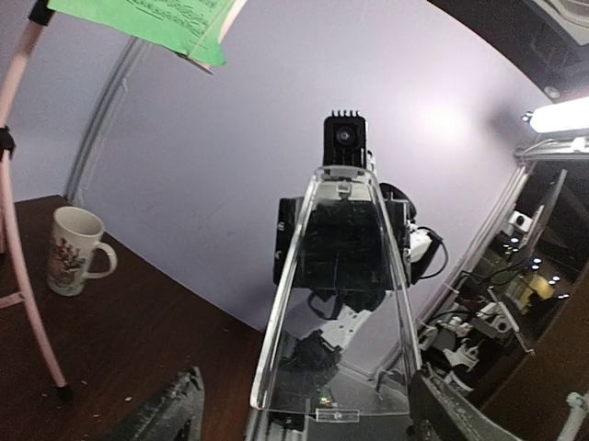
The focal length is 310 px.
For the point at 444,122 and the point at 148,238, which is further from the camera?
the point at 148,238

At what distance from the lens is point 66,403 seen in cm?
27.6

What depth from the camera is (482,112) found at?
0.642m

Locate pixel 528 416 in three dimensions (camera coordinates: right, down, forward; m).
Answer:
(1.758, 1.459, 1.663)

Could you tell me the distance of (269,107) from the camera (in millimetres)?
676

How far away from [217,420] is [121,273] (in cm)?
38.0

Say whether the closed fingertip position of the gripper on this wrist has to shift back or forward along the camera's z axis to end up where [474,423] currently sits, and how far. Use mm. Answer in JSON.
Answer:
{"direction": "back", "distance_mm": 37}

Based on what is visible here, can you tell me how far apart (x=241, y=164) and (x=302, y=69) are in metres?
0.267

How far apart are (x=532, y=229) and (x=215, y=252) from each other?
2.567 feet

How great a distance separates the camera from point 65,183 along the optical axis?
0.693 metres

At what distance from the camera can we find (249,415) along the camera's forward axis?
1.505 feet

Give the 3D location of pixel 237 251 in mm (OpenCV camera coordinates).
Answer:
(-159, 53, 741)

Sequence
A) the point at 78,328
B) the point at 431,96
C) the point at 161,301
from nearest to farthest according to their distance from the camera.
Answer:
the point at 78,328, the point at 161,301, the point at 431,96

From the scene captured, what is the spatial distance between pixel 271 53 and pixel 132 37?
1.277ft

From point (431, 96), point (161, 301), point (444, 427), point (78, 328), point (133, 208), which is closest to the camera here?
point (444, 427)

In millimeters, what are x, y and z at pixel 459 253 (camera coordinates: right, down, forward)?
(393, 59, 710)

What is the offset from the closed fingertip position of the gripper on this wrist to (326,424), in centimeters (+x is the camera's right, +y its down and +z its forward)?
(4.4, 33.1, 43.1)

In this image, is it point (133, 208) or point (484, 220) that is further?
point (133, 208)

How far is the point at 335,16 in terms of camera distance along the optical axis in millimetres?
622

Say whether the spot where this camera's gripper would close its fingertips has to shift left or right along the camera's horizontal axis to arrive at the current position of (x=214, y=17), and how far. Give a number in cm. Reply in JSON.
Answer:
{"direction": "left", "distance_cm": 10.0}

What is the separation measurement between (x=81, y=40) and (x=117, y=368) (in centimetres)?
67.5

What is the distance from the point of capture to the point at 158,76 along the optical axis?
26.43 inches

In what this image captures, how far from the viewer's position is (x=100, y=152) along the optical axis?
0.715 metres

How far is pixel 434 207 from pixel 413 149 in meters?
0.147

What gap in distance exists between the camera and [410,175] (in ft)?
2.245

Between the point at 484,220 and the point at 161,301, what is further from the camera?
the point at 484,220

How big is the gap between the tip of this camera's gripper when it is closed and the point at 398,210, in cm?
10.8
